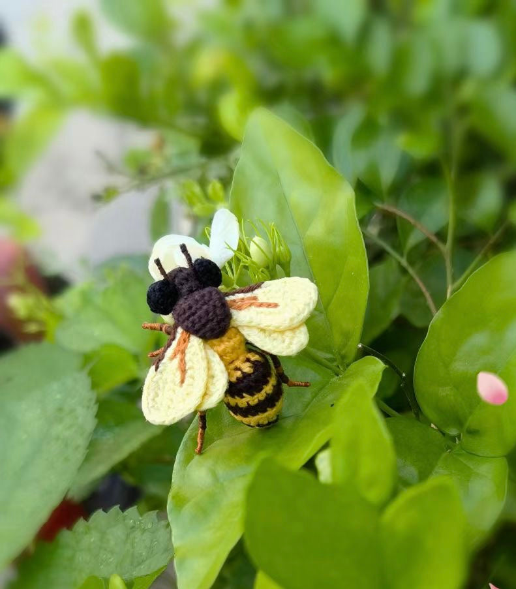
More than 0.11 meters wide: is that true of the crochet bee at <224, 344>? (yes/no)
No
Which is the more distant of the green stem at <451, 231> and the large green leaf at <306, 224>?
The green stem
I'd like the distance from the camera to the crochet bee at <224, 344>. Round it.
About 0.25 meters
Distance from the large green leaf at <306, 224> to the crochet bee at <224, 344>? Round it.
About 0.05 meters
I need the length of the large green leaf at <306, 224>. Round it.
About 0.08 meters
